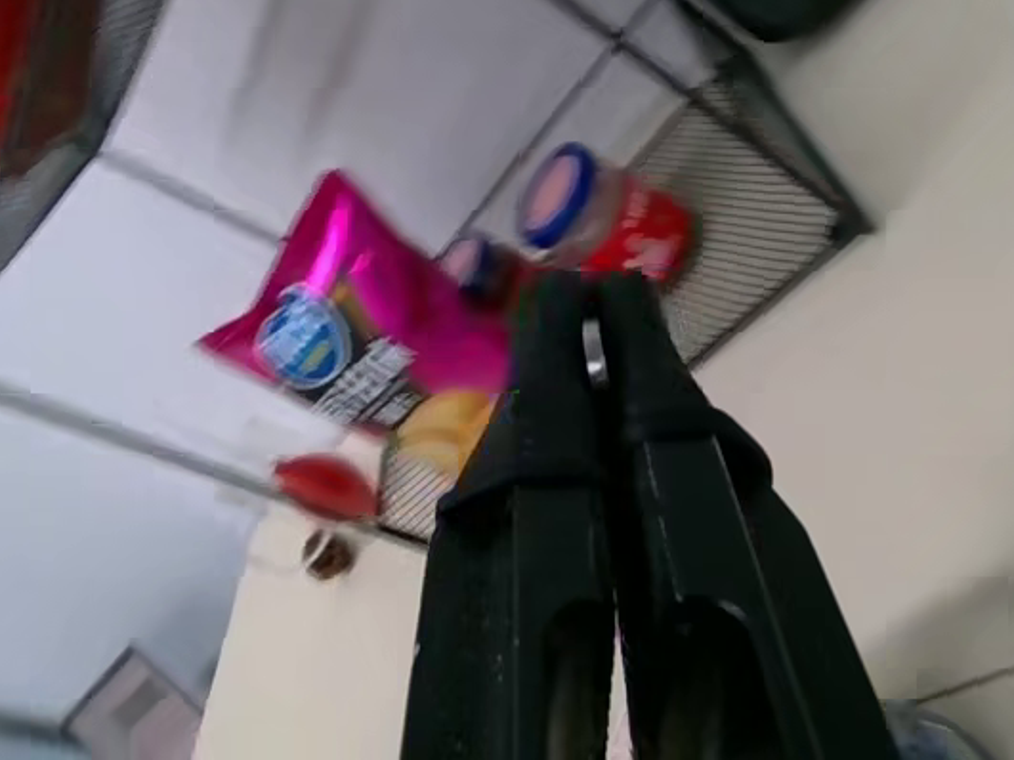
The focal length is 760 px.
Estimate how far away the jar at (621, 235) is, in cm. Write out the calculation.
True size ≈ 9.4 cm
Edges: (529, 182), (678, 268)
Size in pixels = √((678 − 529)² + (268 − 182)²) = 172 px
Depth = focal length × true size / size in pixels = 760 × 9.4 / 172 = 41.5 cm
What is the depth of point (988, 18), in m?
0.313
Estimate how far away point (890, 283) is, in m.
0.295
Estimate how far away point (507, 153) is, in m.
0.557
